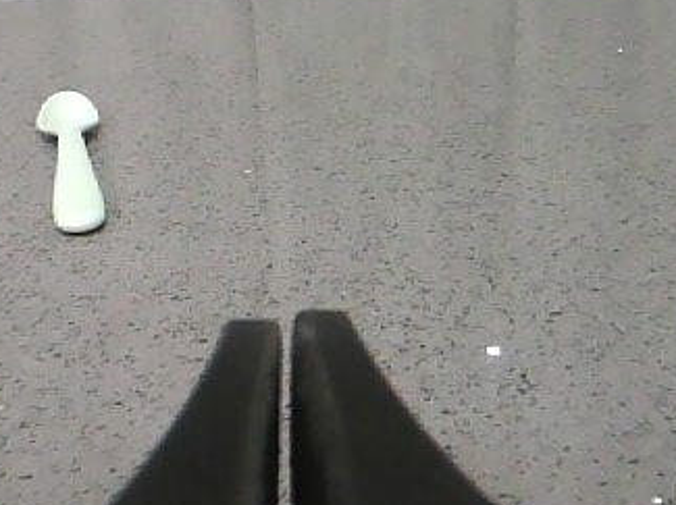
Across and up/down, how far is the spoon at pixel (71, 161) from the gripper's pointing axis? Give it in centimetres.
left 9.3 / down 12.4
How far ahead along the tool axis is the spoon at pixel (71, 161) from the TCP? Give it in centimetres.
34.7
